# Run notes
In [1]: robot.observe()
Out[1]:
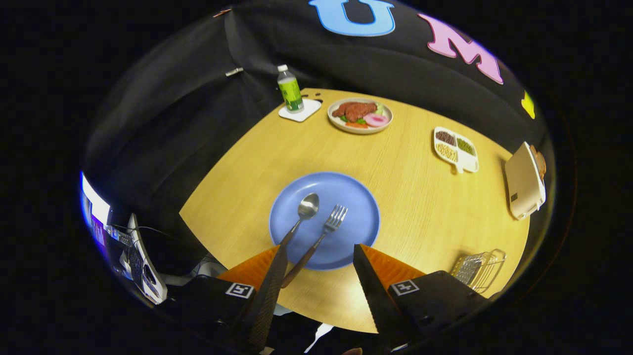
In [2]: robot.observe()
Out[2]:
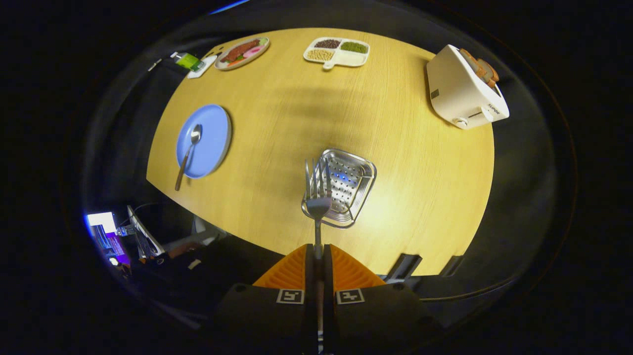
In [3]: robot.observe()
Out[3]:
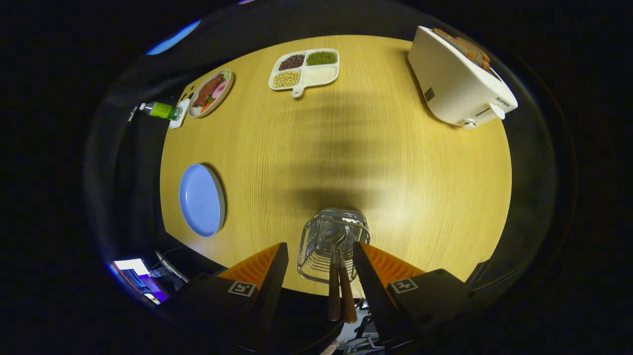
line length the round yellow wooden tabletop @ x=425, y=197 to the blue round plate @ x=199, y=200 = 50.7cm
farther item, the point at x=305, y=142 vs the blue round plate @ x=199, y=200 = the blue round plate @ x=199, y=200
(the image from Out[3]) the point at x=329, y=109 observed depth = 26.3cm
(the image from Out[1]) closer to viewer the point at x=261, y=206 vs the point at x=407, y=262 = the point at x=407, y=262
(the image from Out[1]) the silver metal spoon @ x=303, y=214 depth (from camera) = 30.4cm
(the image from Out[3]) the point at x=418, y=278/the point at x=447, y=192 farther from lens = the point at x=447, y=192
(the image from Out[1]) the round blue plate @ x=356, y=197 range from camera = 30.9cm
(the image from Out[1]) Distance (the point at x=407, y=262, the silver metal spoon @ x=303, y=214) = 22.9cm
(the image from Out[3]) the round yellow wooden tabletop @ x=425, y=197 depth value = 22.6cm
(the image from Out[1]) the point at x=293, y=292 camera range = 23.3cm
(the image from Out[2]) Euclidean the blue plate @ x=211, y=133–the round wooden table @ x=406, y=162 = 44.2cm
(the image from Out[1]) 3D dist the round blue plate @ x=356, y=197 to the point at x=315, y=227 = 10.3cm
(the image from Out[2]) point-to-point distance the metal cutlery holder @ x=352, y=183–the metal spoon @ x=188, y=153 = 42.1cm
